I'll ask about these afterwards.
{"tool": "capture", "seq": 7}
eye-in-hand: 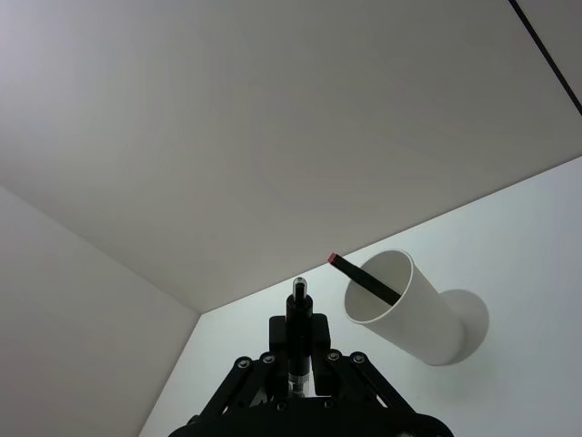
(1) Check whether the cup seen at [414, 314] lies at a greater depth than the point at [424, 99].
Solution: No.
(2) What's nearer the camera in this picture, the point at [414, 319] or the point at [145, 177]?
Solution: point at [414, 319]
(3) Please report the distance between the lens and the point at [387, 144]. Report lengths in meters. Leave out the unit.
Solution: 0.477
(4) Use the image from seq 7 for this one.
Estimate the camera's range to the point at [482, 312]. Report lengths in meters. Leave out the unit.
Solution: 0.397
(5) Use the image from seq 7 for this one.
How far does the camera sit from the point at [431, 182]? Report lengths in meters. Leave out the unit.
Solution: 0.505
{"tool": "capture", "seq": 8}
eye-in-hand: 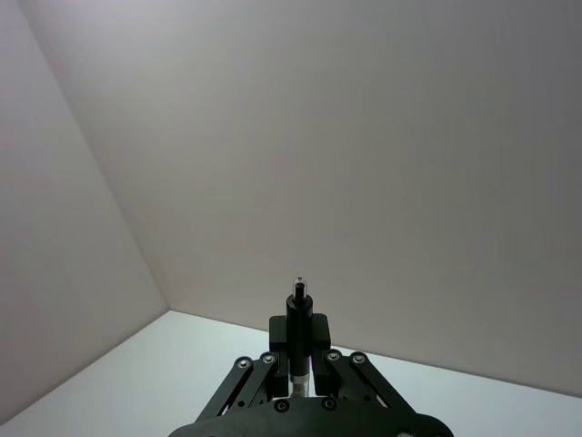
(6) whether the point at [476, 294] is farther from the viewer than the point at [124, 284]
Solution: No.
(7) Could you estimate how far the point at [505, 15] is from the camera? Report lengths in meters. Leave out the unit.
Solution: 0.281
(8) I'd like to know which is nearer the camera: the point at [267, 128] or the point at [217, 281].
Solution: point at [267, 128]
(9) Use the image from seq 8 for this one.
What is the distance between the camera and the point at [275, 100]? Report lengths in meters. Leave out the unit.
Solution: 0.441
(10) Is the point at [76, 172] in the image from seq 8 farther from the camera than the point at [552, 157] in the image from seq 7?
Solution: Yes.
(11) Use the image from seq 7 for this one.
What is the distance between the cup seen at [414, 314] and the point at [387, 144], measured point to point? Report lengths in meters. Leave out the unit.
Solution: 0.229
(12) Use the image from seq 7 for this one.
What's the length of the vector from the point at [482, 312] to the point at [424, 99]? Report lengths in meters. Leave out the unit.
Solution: 0.255
